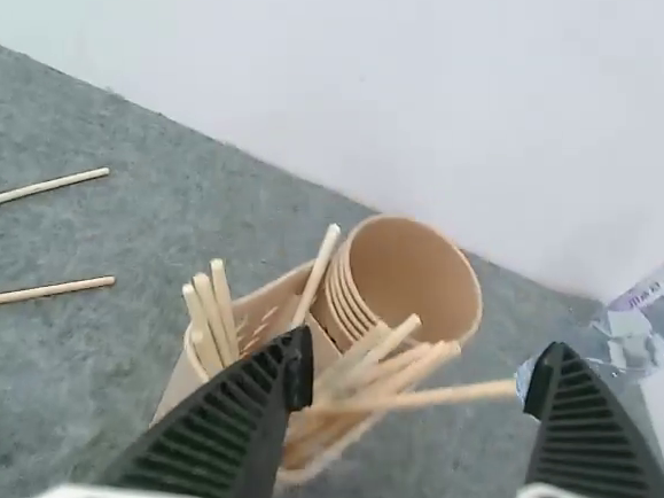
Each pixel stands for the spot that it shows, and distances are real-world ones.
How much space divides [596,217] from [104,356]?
491 millimetres

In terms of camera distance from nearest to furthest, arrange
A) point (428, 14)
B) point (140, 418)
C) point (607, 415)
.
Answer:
point (607, 415), point (140, 418), point (428, 14)

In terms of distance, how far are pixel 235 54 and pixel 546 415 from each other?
44.3 centimetres

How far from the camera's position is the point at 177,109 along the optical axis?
1.682 ft

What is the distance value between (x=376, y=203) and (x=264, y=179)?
136 millimetres

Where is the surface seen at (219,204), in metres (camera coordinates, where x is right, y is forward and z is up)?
(-0.100, 0.460, 0.039)

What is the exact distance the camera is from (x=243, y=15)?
1.451 feet

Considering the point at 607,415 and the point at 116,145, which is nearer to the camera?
the point at 607,415

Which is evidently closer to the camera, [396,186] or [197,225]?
[197,225]

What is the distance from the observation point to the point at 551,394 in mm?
102

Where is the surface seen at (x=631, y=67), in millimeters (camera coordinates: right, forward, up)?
(250, 432, 152)

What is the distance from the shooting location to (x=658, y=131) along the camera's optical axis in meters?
0.470

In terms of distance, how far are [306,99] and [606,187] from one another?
0.313 metres

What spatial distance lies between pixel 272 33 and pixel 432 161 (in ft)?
0.648

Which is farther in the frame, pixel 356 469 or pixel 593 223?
pixel 593 223

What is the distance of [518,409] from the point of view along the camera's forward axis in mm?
455

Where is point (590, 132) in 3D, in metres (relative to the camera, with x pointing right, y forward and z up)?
(0.240, 0.481, 0.108)

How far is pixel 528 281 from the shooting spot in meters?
0.581

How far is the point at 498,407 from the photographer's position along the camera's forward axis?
1.462 feet

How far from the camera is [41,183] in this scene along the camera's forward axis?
15.74 inches

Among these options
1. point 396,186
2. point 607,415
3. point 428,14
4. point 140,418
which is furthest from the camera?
point 396,186

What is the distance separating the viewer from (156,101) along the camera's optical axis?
50.8 cm
